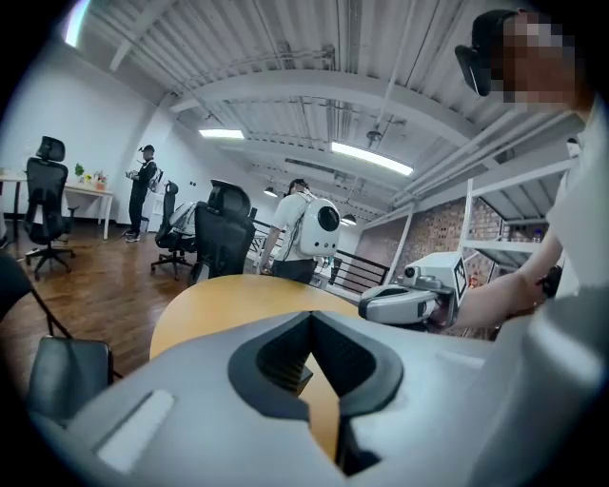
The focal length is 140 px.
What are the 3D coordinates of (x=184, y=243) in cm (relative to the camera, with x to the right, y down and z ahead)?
(-159.8, 0.3, 156.2)

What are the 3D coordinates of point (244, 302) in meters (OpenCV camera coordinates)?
(-0.233, 0.228, 0.496)

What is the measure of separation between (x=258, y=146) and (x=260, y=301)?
13.816 feet

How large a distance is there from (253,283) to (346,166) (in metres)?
3.131

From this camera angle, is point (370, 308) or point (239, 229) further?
point (239, 229)

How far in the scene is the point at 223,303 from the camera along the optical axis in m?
0.437

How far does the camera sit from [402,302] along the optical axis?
5.36 inches

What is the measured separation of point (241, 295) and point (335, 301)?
1.665ft

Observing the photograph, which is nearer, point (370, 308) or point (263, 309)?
point (370, 308)

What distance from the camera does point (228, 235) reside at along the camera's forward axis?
0.757 metres

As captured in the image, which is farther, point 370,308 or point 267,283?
point 267,283

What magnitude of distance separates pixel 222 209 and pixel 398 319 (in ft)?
2.794

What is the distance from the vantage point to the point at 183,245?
1.575 metres

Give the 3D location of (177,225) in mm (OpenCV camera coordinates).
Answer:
(-1679, -222, 1510)

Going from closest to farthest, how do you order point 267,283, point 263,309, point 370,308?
point 370,308 < point 263,309 < point 267,283

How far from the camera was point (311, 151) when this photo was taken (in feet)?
10.191

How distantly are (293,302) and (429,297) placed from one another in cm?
57.5

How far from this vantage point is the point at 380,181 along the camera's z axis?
2.699m

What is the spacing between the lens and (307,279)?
100.4 centimetres

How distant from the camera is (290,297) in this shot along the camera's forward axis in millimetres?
678

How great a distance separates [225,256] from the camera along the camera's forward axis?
790 mm

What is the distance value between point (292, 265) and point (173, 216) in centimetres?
182.0

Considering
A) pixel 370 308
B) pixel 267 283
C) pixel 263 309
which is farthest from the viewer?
pixel 267 283
